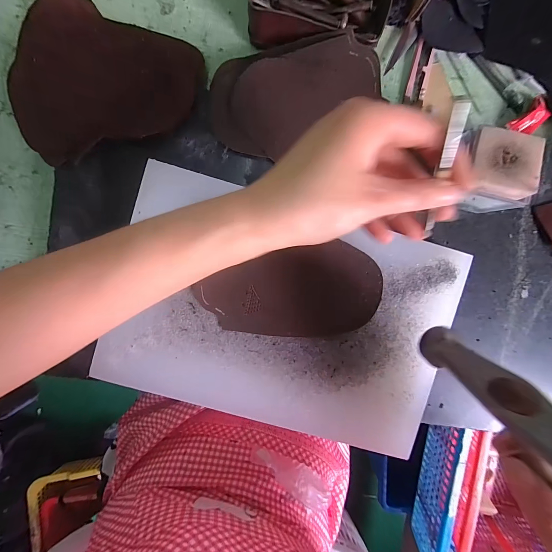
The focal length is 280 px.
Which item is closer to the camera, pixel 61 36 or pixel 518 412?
pixel 518 412

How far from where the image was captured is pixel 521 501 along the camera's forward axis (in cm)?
16.3

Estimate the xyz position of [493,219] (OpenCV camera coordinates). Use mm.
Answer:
(218, -57, 276)

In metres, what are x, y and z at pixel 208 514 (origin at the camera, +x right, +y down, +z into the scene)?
(-0.056, 0.195, 0.236)

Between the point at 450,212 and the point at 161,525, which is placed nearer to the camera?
the point at 450,212

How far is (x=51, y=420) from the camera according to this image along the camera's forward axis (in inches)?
41.13

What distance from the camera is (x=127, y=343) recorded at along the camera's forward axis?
0.244 metres

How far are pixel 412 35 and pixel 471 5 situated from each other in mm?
56

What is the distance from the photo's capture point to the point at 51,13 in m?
0.242

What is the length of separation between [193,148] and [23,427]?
127.4 centimetres

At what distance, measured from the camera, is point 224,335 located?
247mm

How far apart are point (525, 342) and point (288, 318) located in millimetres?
251

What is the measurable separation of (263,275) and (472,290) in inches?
8.50

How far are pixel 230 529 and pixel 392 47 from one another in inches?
18.37

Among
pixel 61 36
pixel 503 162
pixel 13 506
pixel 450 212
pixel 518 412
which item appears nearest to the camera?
pixel 518 412

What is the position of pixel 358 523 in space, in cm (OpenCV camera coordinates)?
(29.0, 87.2, 102.7)

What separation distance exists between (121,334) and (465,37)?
0.444 meters

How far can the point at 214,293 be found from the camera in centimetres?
24.0

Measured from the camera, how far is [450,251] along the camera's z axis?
24.7 cm

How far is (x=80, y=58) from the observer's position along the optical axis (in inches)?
9.37

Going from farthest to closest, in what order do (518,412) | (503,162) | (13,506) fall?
1. (13,506)
2. (503,162)
3. (518,412)

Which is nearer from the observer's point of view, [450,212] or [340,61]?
[450,212]

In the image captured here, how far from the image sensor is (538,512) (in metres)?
0.157
